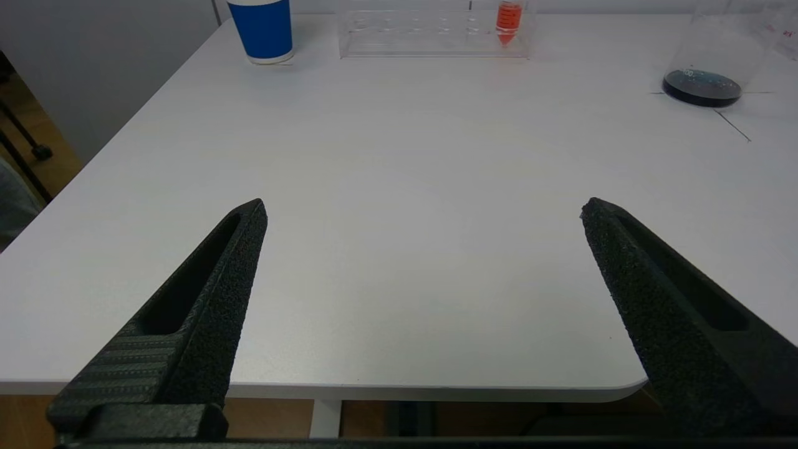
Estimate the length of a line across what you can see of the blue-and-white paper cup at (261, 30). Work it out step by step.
True span ≈ 6.1 cm
Endpoints: (239, 32), (290, 28)
Span in pixels = √((290 − 239)² + (32 − 28)²) = 51 px
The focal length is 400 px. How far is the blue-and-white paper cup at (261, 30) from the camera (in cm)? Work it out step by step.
Distance = focal length × true span / span in pixels = 400 × 6.1 / 51 = 47.8 cm
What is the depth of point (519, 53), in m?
0.526
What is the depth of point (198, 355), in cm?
7.8
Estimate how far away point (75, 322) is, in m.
0.239
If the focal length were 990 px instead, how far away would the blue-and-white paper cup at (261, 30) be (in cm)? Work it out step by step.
Distance = focal length × true span / span in pixels = 990 × 6.1 / 51 = 118.4 cm
